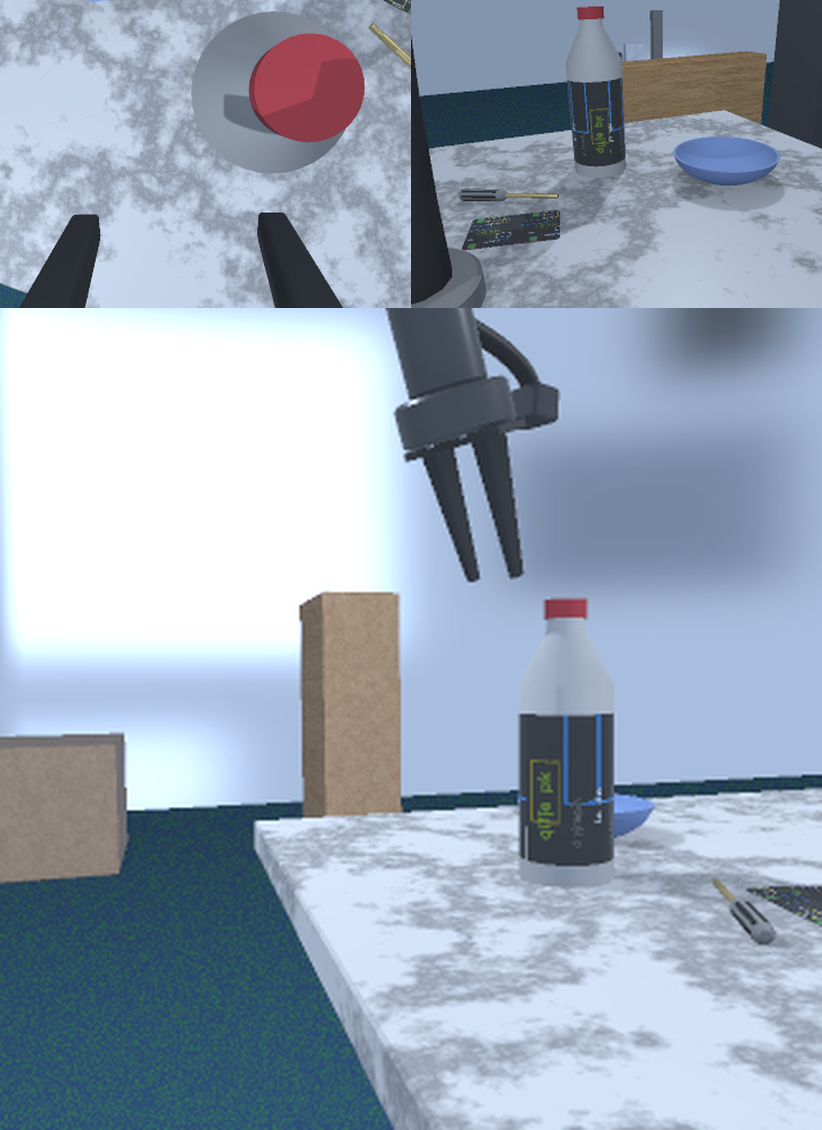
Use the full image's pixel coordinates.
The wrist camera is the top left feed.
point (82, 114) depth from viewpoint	317 millimeters.
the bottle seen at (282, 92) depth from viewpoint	125 millimeters.
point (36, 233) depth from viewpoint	326 millimeters.
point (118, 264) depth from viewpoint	330 millimeters.
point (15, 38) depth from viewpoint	310 millimeters.
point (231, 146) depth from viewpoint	174 millimeters.
